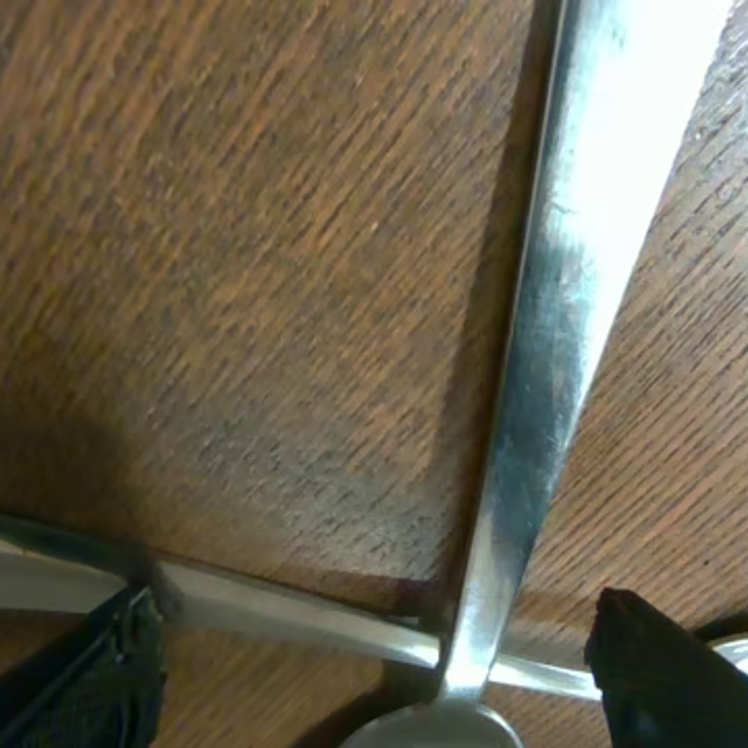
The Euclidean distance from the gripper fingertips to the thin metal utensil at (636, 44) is 8 cm.
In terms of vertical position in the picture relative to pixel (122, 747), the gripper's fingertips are further up.
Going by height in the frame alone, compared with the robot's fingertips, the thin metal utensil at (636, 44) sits higher.
